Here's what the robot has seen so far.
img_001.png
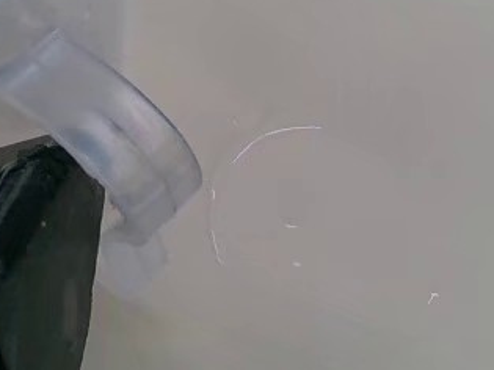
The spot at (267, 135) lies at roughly 7.2 inches from the camera.
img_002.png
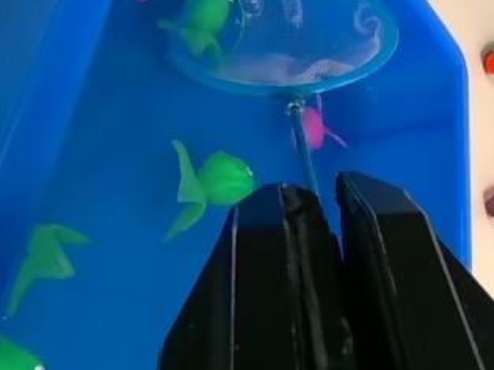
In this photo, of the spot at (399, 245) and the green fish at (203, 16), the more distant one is the green fish at (203, 16).
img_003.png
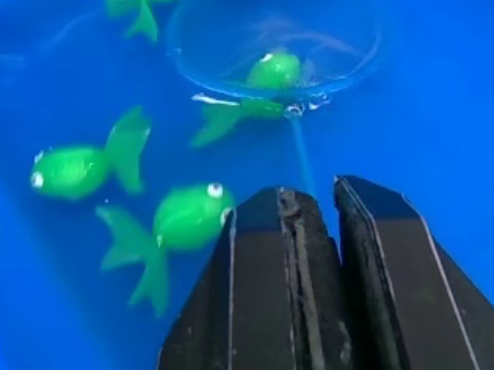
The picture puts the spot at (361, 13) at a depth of 7.6 inches.
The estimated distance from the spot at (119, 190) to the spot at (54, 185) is 0.8 inches.
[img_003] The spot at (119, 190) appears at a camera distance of 7.2 inches.
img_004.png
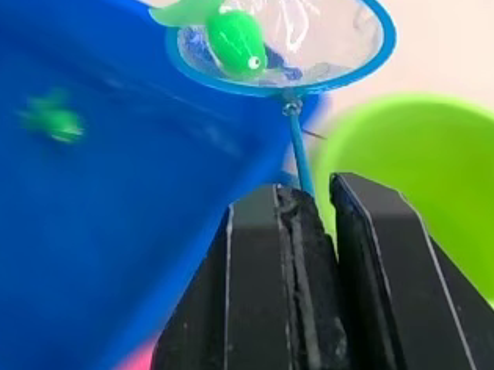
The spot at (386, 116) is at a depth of 10.8 inches.
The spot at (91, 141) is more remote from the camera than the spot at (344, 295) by 10.6 inches.
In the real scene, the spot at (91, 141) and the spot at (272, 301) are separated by 11.6 inches, point to point.
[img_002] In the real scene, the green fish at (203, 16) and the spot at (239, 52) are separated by 0.7 inches, point to point.
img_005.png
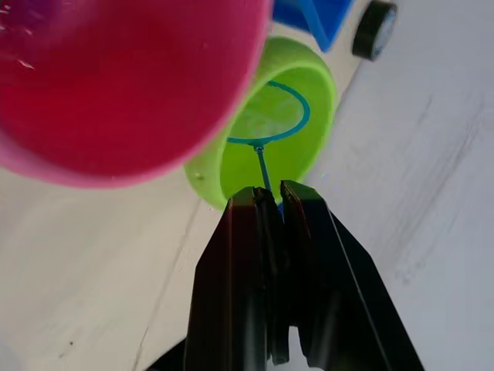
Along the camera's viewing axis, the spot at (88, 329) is 11.9 inches out.
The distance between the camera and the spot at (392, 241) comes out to 24.8 inches.
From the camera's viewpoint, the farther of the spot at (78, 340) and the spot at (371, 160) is the spot at (371, 160).
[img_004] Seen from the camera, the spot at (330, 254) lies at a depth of 3.0 inches.
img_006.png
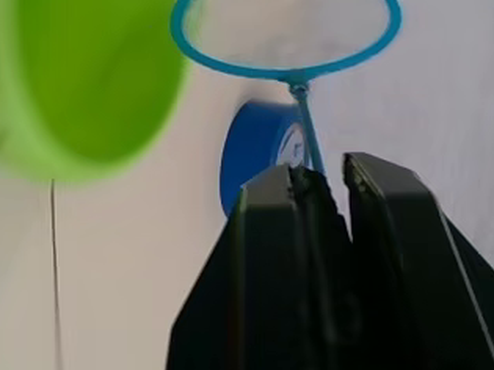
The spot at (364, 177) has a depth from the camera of 3.1 inches.
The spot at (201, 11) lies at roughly 7.7 inches from the camera.
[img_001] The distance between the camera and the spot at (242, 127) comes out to 7.2 inches.
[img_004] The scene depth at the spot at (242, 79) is 7.6 inches.
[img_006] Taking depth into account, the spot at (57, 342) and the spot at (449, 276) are 12.4 inches apart.
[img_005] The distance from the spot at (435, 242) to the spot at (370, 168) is 7.5 inches.
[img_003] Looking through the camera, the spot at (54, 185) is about 7.2 inches away.
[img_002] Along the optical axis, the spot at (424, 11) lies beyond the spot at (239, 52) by 2.0 inches.
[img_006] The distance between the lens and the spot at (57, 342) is 13.5 inches.
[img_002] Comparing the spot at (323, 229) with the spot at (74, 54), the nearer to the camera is the spot at (323, 229).
